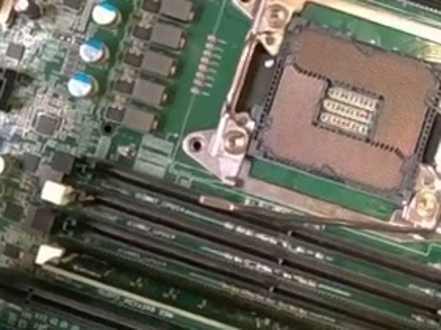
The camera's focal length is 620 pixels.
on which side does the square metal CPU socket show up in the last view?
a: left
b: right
b
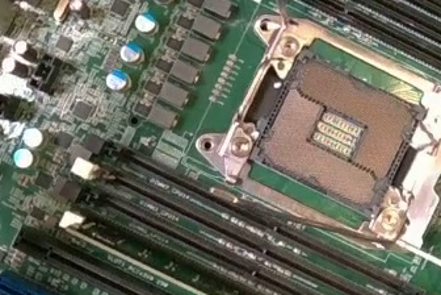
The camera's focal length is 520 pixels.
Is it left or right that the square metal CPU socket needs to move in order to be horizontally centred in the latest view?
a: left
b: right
a
